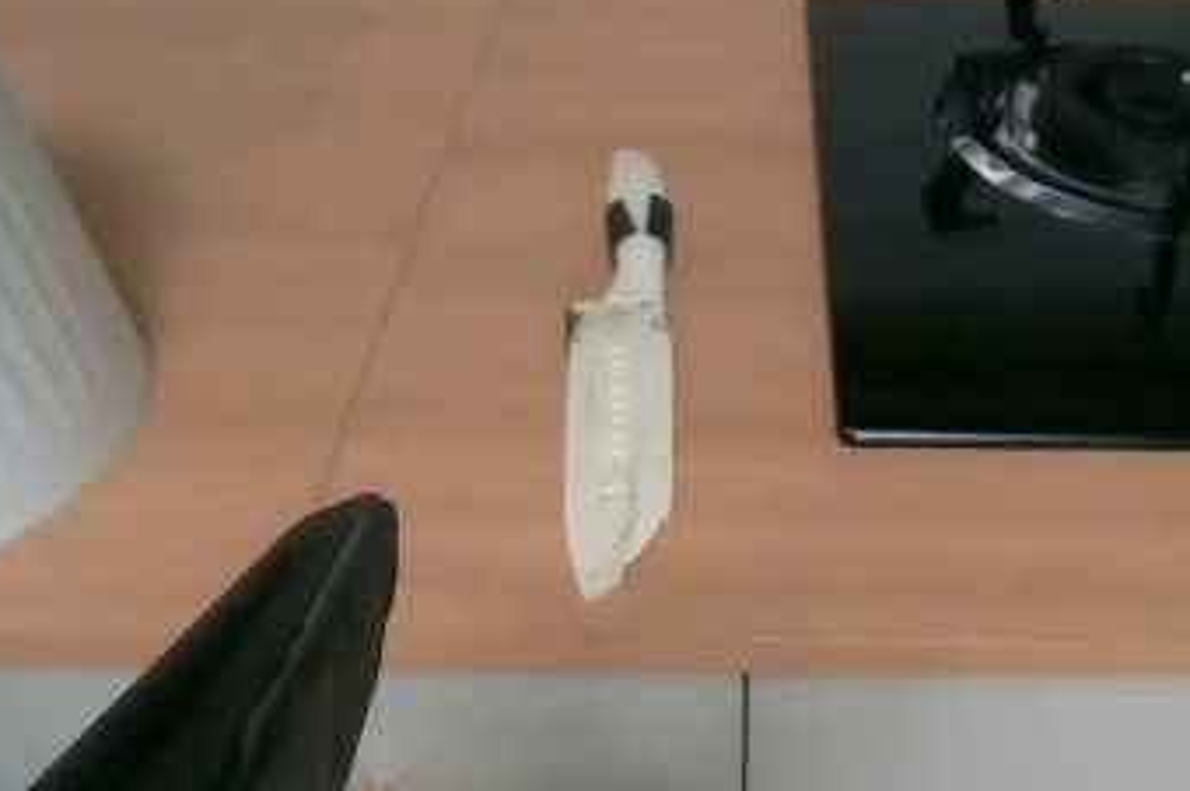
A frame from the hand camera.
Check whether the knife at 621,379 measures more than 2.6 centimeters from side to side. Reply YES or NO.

YES

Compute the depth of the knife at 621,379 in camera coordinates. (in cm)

About 45.8 centimeters from the camera.

